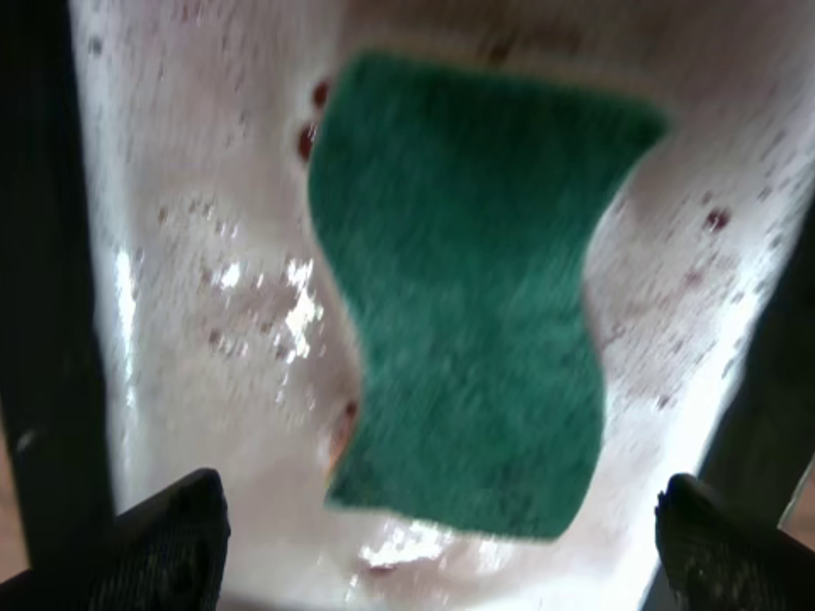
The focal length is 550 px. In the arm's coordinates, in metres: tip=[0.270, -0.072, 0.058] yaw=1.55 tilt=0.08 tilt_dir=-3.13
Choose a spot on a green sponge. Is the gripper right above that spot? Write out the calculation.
Green sponge: pixel (474, 160)
Where the gripper would land: (440, 382)
Offset right in the image ≈ 0.007 m
Offset up in the image ≈ 0.052 m
Image right, in the arm's axes = (cos(yaw), sin(yaw)) = (cos(1.55), sin(1.55)) = (0.021, 1.000)
Image up, in the arm's axes = (-sin(yaw), cos(yaw)) = (-1.000, 0.021)
Move = offset right × image right + offset up × image up = 0.007 × (0.021, 1.000) + 0.052 × (-1.000, 0.021) = (-0.052, 0.008) m
Target = tip + move = (0.270, -0.072) + (-0.052, 0.008) = (0.218, -0.064) m
Distance to move = √((-0.052)² + 0.008²) = 0.053 m
Lined up (within 0.02 m)? 0.053 ≥ 0.02, so no
